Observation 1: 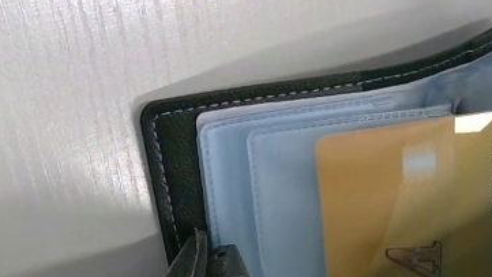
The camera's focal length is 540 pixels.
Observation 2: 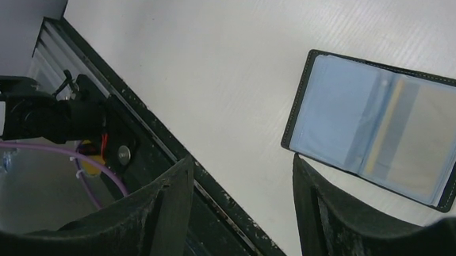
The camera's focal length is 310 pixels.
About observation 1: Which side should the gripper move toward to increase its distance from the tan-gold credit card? left
